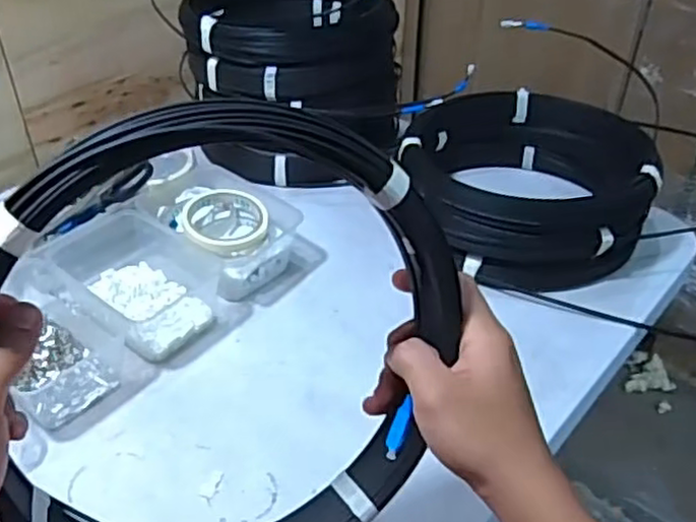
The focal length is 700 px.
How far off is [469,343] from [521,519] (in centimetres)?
9.8

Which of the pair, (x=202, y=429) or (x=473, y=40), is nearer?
(x=202, y=429)

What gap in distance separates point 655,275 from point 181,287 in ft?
1.70

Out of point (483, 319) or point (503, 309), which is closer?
point (483, 319)

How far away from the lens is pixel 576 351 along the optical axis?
68.5 cm

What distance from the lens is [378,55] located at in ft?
3.07

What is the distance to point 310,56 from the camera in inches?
33.81

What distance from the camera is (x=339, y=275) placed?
0.79 meters

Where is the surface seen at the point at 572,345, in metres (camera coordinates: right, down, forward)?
(0.216, 0.083, 0.690)

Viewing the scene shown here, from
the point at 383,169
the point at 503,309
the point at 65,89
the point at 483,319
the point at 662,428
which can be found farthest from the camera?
the point at 662,428

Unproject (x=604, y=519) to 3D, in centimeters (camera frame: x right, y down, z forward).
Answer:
(47.8, 48.6, 133.0)

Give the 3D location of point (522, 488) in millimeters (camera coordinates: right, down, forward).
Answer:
(92, 120, 371)

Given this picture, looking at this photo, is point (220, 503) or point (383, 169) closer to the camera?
point (383, 169)

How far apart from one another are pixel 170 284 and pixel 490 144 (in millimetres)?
462

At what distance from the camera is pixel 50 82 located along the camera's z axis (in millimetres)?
1035

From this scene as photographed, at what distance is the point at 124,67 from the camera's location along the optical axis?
114.0 cm

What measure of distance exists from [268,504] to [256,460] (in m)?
0.04

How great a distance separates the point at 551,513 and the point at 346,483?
132 mm

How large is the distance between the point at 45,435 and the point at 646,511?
1175 millimetres

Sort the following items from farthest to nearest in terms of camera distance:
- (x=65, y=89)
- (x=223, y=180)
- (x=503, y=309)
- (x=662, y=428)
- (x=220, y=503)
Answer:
(x=662, y=428) → (x=65, y=89) → (x=223, y=180) → (x=503, y=309) → (x=220, y=503)

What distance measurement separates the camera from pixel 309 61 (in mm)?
858

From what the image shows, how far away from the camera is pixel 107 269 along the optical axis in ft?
2.51

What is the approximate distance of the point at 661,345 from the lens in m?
1.66
